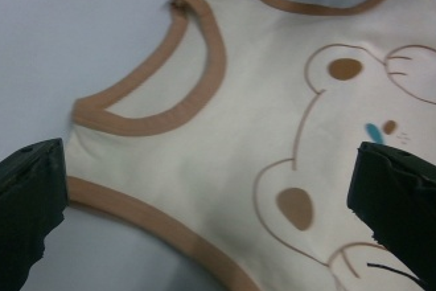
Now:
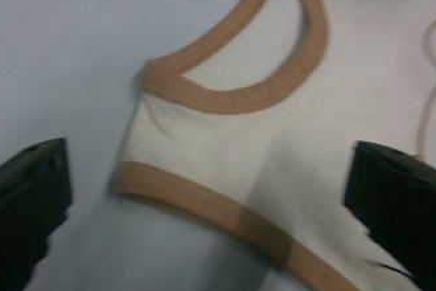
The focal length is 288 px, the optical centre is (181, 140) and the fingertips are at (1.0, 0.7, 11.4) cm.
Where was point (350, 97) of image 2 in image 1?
[241, 116]
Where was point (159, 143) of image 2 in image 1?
[85, 161]
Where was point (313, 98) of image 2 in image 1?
[210, 119]
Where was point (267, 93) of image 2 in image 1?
[173, 118]
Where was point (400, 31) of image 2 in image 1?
[287, 62]
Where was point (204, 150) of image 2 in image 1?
[120, 164]
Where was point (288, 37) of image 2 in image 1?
[195, 73]
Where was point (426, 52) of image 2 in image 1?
[305, 78]
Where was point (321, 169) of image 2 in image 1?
[214, 174]
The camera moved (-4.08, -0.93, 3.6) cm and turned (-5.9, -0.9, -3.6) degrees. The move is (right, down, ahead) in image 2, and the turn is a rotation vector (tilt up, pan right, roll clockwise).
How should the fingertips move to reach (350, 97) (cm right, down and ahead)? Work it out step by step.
Match in image 1: (241, 116)
Lens distortion: small
Without the rotation = (241, 116) rotated by (5.9, 0.9, 3.6) degrees = (249, 90)
Disparity in x = 249 - 350 = -101 px
Pixels from centre = 249 - 181 = 68 px
Depth = (focal length * move right - pixels from centre * move ahead) / disparity = (288 * (-4.08) - 68 * 3.6) / (-101) = (-1175.04 - 244.8) / (-101) = -1419.84 / (-101) = 14.1 cm
Right of the camera = (x - centre x) * depth / focal length = (350 - 181) * 14.1 / 288 = 8.3 cm
Down from the camera = (y - centre y) * depth / focal length = (97 - 140) * 14.1 / 288 = -2.1 cm
From the fingertips = (right, down, depth) - fingertips = (8.3, -2.1, 14.1) - (1.0, 0.7, 11.4) = (7.3, -2.8, 2.7) cm
Between the fingers? no
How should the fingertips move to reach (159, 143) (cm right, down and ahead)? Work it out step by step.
Match in image 1: (85, 161)
Lens distortion: small
Without the rotation = (85, 161) rotated by (5.9, 0.9, 3.6) degrees = (90, 125)
Disparity in x = 90 - 159 = -69 px
Pixels from centre = 90 - 181 = -91 px
Depth = (focal length * move right - pixels from centre * move ahead) / disparity = (288 * (-4.08) - (-91) * 3.6) / (-69) = (-1175.04 - (-327.6)) / (-69) = -847.44 / (-69) = 12.3 cm
Right of the camera = (x - centre x) * depth / focal length = (159 - 181) * 12.3 / 288 = -0.9 cm
Down from the camera = (y - centre y) * depth / focal length = (143 - 140) * 12.3 / 288 = 0.1 cm
From the fingertips = (right, down, depth) - fingertips = (-0.9, 0.1, 12.3) - (1.0, 0.7, 11.4) = (-1.9, -0.6, 0.9) cm
Between the fingers? maybe
